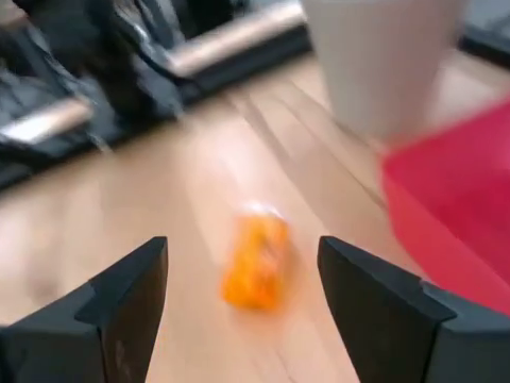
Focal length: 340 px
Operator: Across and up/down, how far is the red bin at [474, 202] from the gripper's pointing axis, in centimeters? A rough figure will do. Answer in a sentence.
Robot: It's 18 cm right and 4 cm down in the gripper's frame.
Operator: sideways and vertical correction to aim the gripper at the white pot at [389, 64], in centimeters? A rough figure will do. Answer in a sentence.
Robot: Adjust 12 cm right and 6 cm up.
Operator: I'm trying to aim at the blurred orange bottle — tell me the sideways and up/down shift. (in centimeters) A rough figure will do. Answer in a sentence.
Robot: Shift it 2 cm right and 8 cm down.
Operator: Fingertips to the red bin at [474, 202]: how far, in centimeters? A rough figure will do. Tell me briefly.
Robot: 23 cm in a straight line.
